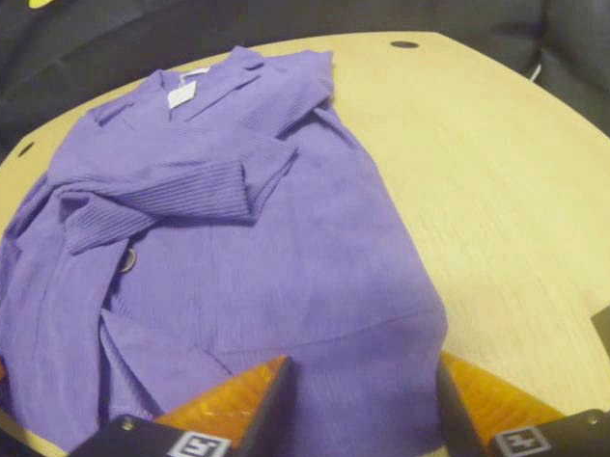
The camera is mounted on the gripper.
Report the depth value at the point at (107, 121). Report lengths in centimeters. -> Close to 38.9 cm.
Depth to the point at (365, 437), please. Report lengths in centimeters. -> It's roughly 10.1 cm from the lens.
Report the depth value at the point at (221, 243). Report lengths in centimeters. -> Approximately 18.1 cm.
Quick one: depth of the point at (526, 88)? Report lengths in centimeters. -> Maybe 30.2 cm.
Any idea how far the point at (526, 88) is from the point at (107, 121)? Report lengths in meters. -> Roughly 0.618 m.
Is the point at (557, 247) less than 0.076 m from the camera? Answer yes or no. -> No
